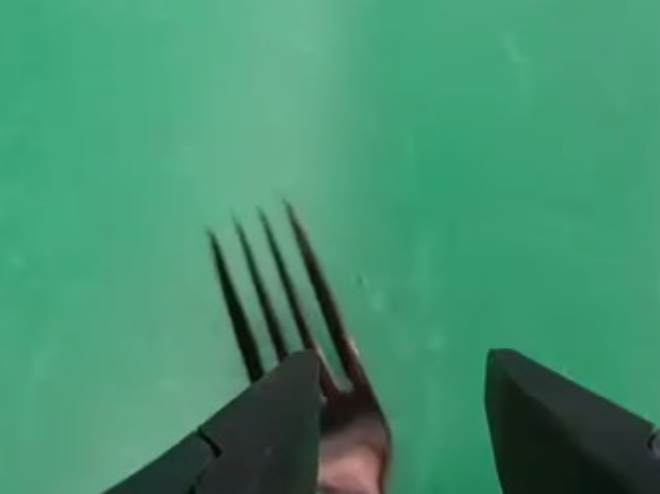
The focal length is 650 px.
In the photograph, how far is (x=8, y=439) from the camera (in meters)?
0.142

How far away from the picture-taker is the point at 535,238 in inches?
6.86

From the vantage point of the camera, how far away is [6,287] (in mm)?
161

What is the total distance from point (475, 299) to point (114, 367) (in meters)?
0.090

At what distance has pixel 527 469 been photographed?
87 millimetres

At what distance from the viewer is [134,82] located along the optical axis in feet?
0.645

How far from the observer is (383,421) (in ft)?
0.482

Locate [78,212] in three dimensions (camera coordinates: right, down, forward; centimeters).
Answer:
(-6.7, -0.9, 17.3)

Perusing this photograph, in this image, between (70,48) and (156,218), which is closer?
(156,218)

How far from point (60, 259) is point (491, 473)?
0.117 metres

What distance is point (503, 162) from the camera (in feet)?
0.613

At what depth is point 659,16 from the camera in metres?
0.222

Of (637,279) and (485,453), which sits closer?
(485,453)

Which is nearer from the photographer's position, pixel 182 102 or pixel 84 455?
pixel 84 455

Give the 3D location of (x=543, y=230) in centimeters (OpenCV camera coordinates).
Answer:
(5.8, -0.5, 17.6)

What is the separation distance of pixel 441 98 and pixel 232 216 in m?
0.075

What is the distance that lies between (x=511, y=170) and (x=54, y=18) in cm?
15.1
